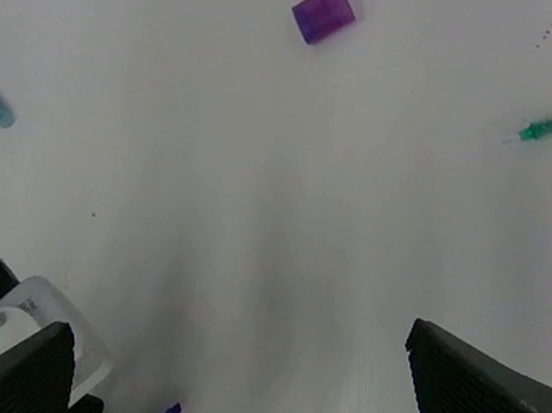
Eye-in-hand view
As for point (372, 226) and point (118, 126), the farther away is point (118, 126).
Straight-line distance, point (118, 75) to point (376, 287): 229 mm.
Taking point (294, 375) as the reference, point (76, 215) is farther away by 82 mm.
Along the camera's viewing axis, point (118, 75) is 429 mm out.
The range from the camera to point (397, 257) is 328 mm.
